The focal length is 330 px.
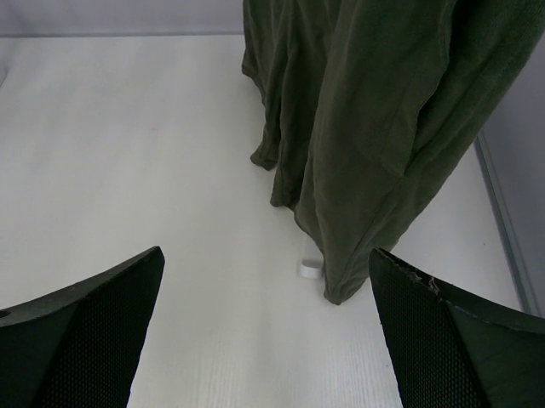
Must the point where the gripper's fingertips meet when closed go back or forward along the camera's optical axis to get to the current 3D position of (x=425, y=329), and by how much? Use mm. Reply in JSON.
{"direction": "back", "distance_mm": 53}

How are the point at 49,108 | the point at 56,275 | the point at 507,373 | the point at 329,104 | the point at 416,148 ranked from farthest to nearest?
the point at 49,108
the point at 56,275
the point at 329,104
the point at 416,148
the point at 507,373

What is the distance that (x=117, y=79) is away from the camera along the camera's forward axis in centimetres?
61.8

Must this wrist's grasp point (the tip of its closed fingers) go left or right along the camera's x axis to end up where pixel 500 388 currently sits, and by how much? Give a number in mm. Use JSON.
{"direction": "right", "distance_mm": 49}

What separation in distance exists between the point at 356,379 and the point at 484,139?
1.382 ft

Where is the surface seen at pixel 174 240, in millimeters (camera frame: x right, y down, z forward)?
(-137, 46, 465)

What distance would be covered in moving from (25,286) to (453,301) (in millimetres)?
526

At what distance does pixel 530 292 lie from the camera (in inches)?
16.34

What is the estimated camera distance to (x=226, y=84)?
600 millimetres

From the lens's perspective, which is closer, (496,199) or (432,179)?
(432,179)

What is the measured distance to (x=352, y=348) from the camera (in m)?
0.393

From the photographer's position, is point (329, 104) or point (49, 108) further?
point (49, 108)

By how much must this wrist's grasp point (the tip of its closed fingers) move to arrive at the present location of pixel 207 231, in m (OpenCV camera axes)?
(-0.088, 0.015, 0.320)

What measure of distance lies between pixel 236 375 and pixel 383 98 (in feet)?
1.134

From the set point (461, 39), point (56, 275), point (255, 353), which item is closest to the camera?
point (461, 39)

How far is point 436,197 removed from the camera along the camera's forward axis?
18.94 inches

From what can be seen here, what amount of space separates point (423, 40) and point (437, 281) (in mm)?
97

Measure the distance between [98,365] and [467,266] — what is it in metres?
0.457

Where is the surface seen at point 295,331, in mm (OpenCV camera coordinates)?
(27, 151, 405)

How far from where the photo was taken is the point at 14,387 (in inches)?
2.51

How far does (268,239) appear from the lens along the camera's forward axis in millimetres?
460

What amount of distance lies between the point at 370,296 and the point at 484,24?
0.353 metres

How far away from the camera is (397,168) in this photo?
0.650 feet

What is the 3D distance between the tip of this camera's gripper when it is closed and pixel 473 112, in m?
0.114

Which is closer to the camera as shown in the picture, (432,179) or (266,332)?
(432,179)

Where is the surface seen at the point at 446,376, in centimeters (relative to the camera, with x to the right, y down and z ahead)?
(4.4, 4.3, 8.4)

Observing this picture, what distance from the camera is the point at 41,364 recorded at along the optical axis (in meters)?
0.070
